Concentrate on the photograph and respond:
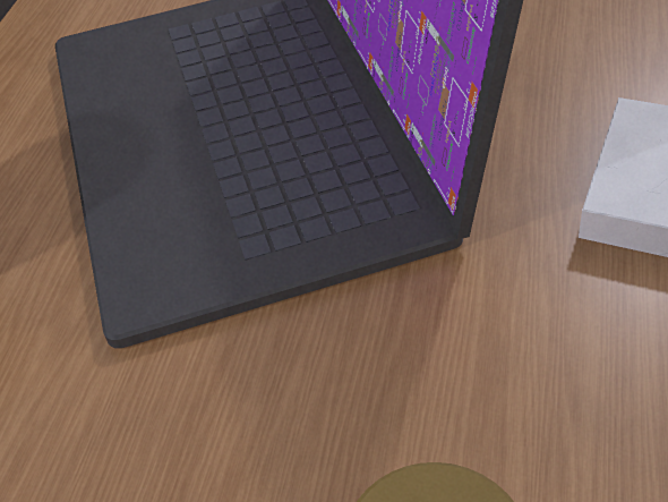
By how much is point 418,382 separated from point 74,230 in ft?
0.826

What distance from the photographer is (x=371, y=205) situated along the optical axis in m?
0.566

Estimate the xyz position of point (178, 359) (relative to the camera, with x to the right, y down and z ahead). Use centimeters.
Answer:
(-8.7, 6.1, 51.6)

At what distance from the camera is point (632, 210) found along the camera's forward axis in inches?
20.77

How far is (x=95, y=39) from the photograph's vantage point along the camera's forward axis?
2.371 feet

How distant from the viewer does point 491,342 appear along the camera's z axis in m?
0.504

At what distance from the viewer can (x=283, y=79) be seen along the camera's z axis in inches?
26.05

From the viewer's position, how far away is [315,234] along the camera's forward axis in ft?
1.818

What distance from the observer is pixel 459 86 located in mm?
504

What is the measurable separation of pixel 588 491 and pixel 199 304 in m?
0.232

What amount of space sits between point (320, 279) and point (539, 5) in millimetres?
327

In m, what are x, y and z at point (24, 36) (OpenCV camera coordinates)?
(-0.256, -0.177, 0.757)

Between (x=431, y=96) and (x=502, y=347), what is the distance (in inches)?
6.06

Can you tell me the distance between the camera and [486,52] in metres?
0.465
